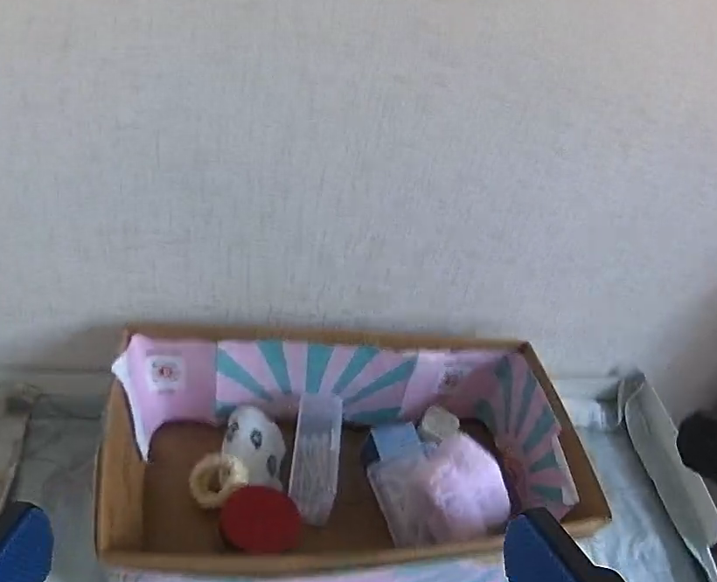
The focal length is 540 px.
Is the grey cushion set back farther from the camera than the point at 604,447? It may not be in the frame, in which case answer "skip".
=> skip
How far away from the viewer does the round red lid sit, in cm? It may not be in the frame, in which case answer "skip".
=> approximately 32.3 cm
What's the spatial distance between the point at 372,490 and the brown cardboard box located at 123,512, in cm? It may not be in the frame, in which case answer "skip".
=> approximately 18.8 cm
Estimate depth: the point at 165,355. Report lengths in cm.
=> approximately 35.6 cm
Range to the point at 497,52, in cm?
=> approximately 29.9 cm
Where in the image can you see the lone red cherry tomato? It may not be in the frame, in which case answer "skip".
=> skip
